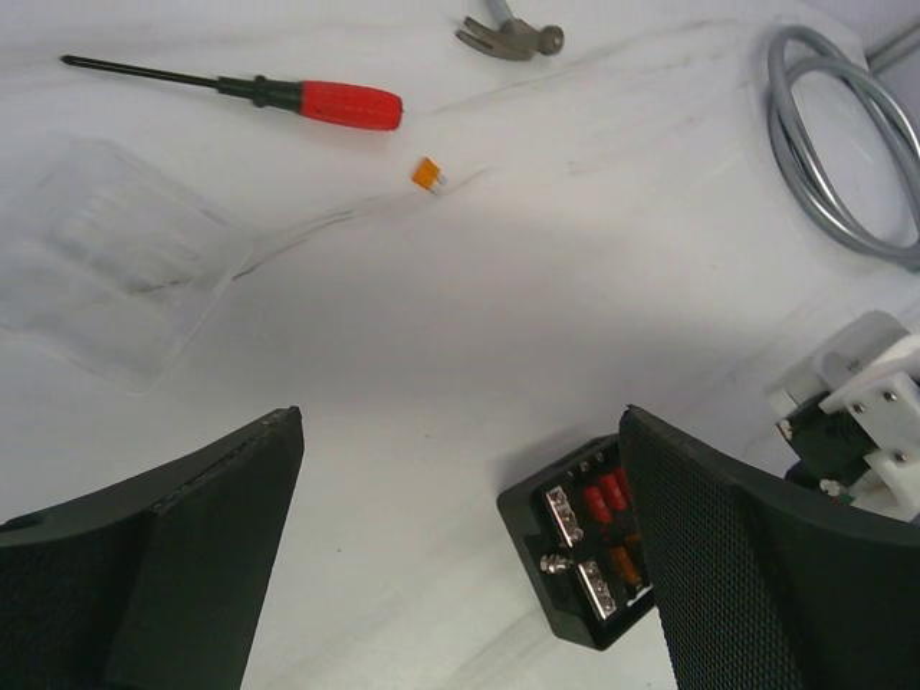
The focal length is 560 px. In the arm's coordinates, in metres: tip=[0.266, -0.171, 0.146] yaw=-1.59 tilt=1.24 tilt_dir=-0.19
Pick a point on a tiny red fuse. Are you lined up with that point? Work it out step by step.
Tiny red fuse: pixel (608, 482)
Where the gripper would land if it went straight down: (313, 467)
Gap right in the picture ≈ 0.149 m
Gap up in the picture ≈ -0.004 m
Picture right, in the arm's axes = (cos(yaw), sin(yaw)) = (cos(-1.59), sin(-1.59)) = (-0.019, -1.000)
Picture up, in the arm's axes = (-sin(yaw), cos(yaw)) = (1.000, -0.019)
Move = gap right × picture right + gap up × picture up = 0.149 × (-0.019, -1.000) + (-0.004) × (1.000, -0.019) = (-0.007, -0.149) m
New position = tip + move = (0.266, -0.171) + (-0.007, -0.149) = (0.259, -0.320) m
Length of the move = √((-0.007)² + (-0.149)²) = 0.149 m
Lined up (within 0.02 m)? 0.149 ≥ 0.02, so no
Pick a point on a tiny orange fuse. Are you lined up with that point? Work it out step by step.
Tiny orange fuse: pixel (429, 178)
Where the gripper would land if it went straight down: (313, 467)
Gap right in the picture ≈ 0.054 m
Gap up in the picture ≈ 0.172 m
Picture right, in the arm's axes = (cos(yaw), sin(yaw)) = (cos(-1.59), sin(-1.59)) = (-0.019, -1.000)
Picture up, in the arm's axes = (-sin(yaw), cos(yaw)) = (1.000, -0.019)
Move = gap right × picture right + gap up × picture up = 0.054 × (-0.019, -1.000) + 0.172 × (1.000, -0.019) = (0.171, -0.057) m
New position = tip + move = (0.266, -0.171) + (0.171, -0.057) = (0.437, -0.228) m
Length of the move = √(0.171² + (-0.057)²) = 0.180 m
Lined up (within 0.02 m)? 0.180 ≥ 0.02, so no
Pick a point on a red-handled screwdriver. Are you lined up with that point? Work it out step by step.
Red-handled screwdriver: pixel (327, 101)
Where the gripper would land if it went straight down: (313, 467)
Gap right in the picture ≈ -0.014 m (measured parallel to the ground, though from here the point appears right of the landing spot)
Gap up in the picture ≈ 0.192 m
Picture right, in the arm's axes = (cos(yaw), sin(yaw)) = (cos(-1.59), sin(-1.59)) = (-0.019, -1.000)
Picture up, in the arm's axes = (-sin(yaw), cos(yaw)) = (1.000, -0.019)
Move = gap right × picture right + gap up × picture up = -0.014 × (-0.019, -1.000) + 0.192 × (1.000, -0.019) = (0.192, 0.010) m
New position = tip + move = (0.266, -0.171) + (0.192, 0.010) = (0.458, -0.161) m
Length of the move = √(0.192² + 0.010²) = 0.192 m
Lined up (within 0.02 m)? 0.192 ≥ 0.02, so no
